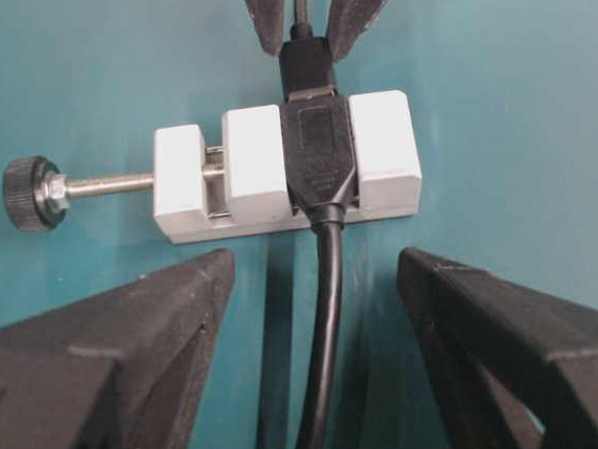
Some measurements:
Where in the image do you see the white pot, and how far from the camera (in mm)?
I can't see the white pot here.

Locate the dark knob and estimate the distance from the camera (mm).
(27, 192), 167 mm

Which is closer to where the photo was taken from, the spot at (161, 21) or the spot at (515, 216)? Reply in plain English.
Of the spot at (161, 21) and the spot at (515, 216), the lower depth value goes to the spot at (515, 216).

